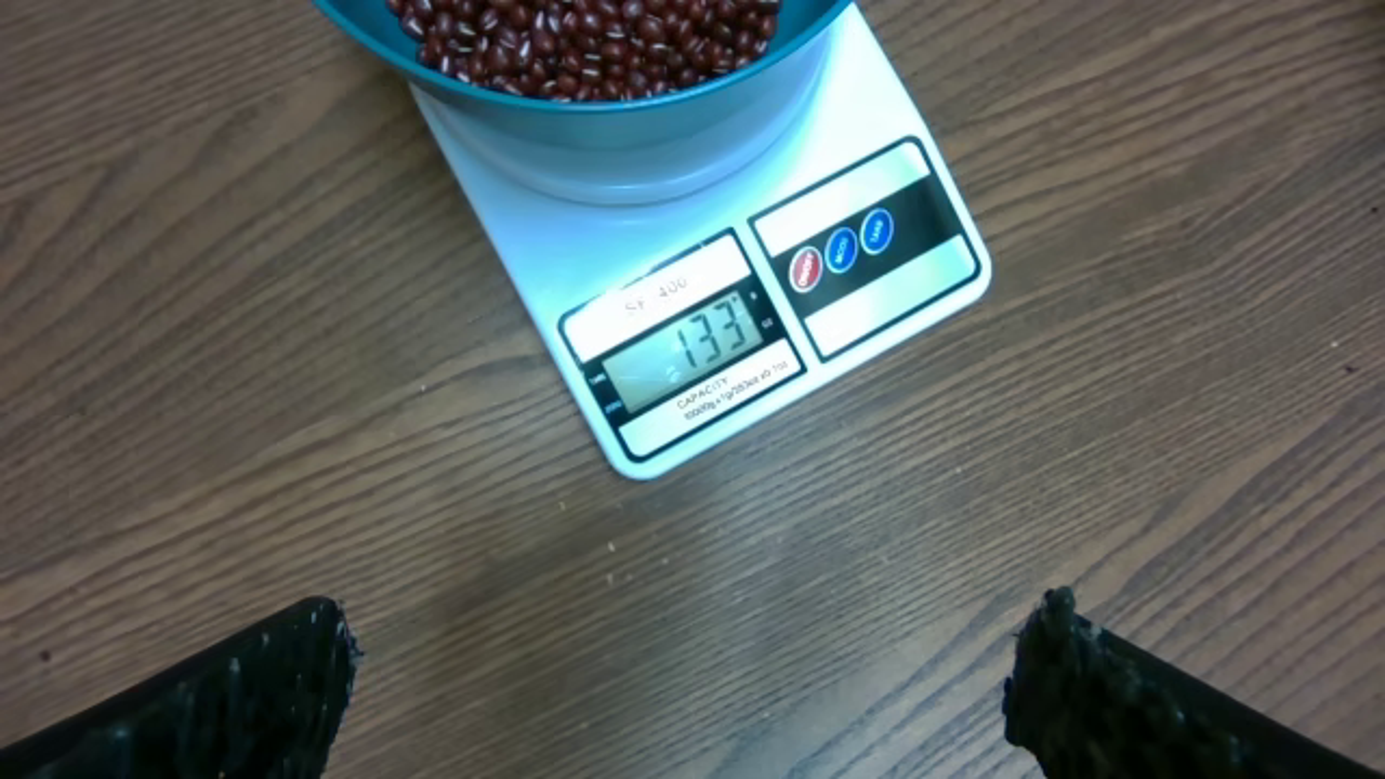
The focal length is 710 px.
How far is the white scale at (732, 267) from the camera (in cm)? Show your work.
True size ≈ 14.9 cm
Opposite edges: (520, 293), (902, 89)
Size in pixels = √((902 − 520)² + (293 − 89)²) = 433 px
Depth = focal length × true size ÷ size in pixels = 710 × 14.9 ÷ 433 = 24.4 cm
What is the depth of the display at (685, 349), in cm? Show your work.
True size ≈ 5.2 cm
Opposite edges: (614, 388), (750, 316)
Size in pixels = √((750 − 614)² + (388 − 316)²) = 154 px
Depth = focal length × true size ÷ size in pixels = 710 × 5.2 ÷ 154 = 24.0 cm
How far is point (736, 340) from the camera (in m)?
0.238
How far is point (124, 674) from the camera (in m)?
0.235
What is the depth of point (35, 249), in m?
0.246
